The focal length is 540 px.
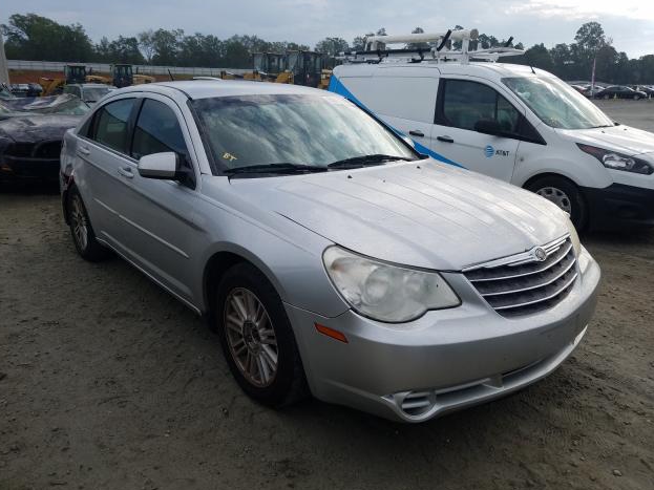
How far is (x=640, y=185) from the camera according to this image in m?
5.48

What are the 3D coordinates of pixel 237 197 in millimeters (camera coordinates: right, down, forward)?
(-469, -248, 2845)

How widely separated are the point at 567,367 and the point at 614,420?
1.72 ft

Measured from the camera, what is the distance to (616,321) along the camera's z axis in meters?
3.92

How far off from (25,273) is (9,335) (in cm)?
132

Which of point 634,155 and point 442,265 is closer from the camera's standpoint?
point 442,265

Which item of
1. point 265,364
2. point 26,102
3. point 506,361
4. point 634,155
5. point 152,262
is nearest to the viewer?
point 506,361

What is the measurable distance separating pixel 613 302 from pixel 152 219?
3520mm

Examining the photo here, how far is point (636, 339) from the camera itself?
3662 mm

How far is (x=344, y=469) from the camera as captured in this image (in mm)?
2425

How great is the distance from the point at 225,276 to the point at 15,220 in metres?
5.07

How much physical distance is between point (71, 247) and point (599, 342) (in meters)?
4.91

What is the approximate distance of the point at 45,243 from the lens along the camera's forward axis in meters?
5.69

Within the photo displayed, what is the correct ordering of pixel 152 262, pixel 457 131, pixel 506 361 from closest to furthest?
pixel 506 361, pixel 152 262, pixel 457 131

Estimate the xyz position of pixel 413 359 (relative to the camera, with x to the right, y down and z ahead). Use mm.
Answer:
(340, 452, 2140)

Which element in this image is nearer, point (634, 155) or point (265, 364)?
point (265, 364)

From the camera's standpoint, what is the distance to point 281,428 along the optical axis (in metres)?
2.69

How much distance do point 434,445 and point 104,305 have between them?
2736 millimetres

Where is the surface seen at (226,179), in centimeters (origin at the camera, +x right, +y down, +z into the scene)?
(-56, -36, 302)

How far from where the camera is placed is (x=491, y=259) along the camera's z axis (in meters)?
2.40

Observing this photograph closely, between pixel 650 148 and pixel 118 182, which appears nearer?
pixel 118 182

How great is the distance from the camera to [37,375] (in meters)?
3.18

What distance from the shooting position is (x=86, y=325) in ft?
12.5
